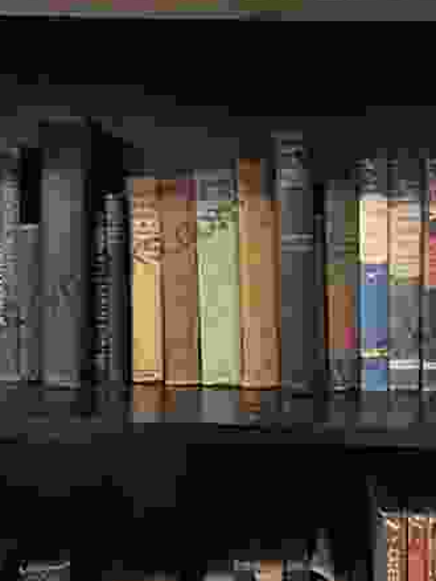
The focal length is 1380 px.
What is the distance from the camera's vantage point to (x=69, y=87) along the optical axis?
5.22 feet

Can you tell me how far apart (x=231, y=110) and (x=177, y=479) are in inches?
17.2

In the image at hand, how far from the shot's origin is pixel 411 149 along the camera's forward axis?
157 centimetres

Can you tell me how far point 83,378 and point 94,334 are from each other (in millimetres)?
47

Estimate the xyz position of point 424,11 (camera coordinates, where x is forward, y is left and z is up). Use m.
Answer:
(1.22, -0.18, 0.25)

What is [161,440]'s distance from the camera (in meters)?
1.27

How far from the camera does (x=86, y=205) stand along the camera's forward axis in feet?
4.59

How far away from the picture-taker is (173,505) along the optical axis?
163 centimetres

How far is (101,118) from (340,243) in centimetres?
35

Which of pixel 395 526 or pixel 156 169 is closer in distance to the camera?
pixel 395 526

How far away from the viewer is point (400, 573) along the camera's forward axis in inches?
52.2

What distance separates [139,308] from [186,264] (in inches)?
2.7

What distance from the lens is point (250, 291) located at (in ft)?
4.60

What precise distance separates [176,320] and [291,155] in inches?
8.2

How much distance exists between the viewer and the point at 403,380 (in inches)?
55.6

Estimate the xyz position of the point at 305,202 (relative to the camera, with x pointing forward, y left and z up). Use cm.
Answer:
(138, -9, 9)

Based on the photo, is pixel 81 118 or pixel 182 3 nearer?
pixel 182 3

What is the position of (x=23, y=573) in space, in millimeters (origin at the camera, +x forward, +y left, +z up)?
(1428, 201, -293)

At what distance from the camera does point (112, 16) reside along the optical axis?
1.24m

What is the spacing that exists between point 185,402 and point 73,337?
14cm
